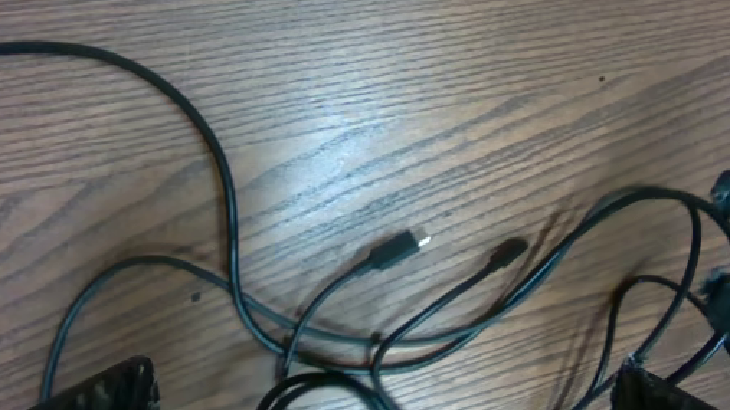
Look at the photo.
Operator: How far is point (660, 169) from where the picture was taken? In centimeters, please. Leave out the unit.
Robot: 29.4
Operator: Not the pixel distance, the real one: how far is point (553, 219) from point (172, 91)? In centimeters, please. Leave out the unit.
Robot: 22.2
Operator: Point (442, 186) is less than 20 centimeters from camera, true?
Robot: No
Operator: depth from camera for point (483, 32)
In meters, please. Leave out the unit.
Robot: 0.268
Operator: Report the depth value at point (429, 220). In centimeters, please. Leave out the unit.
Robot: 26.2
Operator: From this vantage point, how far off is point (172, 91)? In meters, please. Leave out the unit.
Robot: 0.233
